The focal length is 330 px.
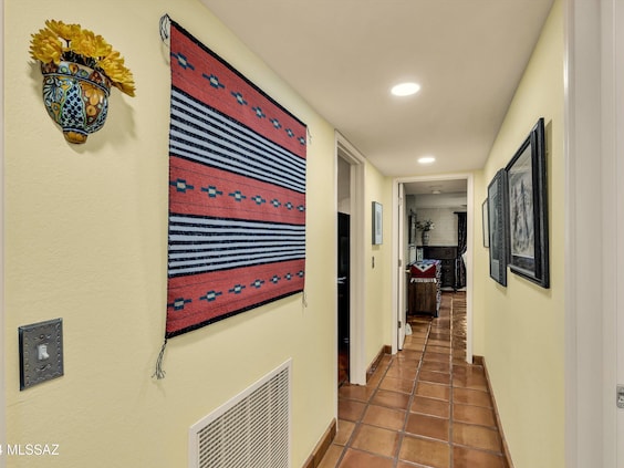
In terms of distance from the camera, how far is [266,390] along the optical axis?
60.7 inches

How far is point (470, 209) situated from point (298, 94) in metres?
2.81

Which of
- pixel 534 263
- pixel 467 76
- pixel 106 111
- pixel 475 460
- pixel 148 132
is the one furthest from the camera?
pixel 475 460

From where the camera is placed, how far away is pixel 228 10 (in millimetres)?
1220

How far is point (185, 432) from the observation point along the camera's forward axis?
3.66 feet

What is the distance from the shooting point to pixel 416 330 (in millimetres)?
5233

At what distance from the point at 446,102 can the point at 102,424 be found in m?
2.16

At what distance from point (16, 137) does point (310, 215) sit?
152cm

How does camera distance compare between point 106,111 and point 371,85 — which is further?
point 371,85

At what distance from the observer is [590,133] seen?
957 mm

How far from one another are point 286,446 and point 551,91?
6.36 feet

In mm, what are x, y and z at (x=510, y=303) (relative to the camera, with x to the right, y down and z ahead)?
(1235, 433, 2053)

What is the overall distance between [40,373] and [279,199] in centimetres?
113

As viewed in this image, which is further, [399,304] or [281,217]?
[399,304]

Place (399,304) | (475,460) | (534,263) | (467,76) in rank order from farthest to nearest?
(399,304), (475,460), (467,76), (534,263)

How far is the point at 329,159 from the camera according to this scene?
2.41m

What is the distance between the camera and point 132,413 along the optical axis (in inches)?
36.7

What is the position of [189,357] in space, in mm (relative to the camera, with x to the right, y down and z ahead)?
(-413, 420, 1136)

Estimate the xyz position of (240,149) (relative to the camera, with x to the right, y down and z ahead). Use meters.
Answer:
(-0.29, -0.34, 1.35)

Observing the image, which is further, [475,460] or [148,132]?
[475,460]

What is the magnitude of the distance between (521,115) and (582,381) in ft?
4.17

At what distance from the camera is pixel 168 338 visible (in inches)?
40.6

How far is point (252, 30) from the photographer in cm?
133
